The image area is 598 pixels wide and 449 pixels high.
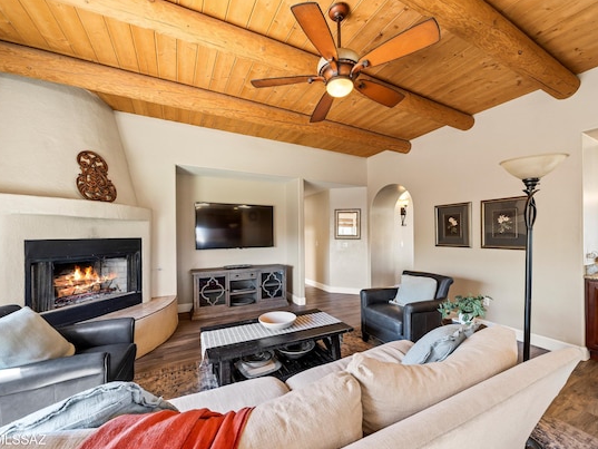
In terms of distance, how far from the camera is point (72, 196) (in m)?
2.72

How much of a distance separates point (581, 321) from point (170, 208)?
16.1ft

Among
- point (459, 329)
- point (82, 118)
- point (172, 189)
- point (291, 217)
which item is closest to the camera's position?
point (459, 329)

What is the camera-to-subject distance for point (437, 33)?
1.48 meters

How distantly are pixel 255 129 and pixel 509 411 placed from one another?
397 centimetres

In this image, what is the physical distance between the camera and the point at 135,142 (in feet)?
11.7

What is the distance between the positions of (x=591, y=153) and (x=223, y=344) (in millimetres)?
4026

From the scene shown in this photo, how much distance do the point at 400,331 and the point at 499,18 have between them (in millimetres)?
2657

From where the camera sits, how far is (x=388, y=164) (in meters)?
4.83

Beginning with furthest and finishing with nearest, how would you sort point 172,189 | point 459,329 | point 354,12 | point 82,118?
point 172,189 → point 82,118 → point 354,12 → point 459,329

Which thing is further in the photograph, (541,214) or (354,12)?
(541,214)

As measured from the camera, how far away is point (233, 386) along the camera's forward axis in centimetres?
150

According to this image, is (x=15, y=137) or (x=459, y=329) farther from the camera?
(x=15, y=137)

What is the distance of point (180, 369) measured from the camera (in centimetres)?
251

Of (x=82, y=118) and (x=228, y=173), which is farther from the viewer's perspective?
(x=228, y=173)

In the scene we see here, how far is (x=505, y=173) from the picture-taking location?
3147 mm

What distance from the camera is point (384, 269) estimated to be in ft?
17.9

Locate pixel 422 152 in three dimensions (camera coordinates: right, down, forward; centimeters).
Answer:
(202, -117, 420)

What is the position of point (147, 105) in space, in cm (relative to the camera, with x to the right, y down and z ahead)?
(-185, -146, 327)

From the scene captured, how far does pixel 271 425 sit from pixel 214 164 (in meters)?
3.78

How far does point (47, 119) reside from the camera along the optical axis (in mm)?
2637

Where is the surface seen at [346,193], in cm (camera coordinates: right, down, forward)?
(102, -65, 548)

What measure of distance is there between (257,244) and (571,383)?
413cm
